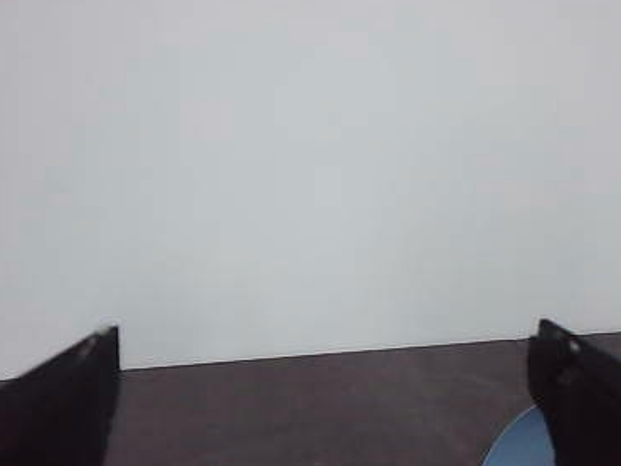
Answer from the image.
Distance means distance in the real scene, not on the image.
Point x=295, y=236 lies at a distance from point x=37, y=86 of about 33.0 cm.
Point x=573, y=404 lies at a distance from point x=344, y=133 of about 78.5 cm.
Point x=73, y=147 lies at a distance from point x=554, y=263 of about 61.7 cm.
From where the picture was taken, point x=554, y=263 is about 100.2 cm away.
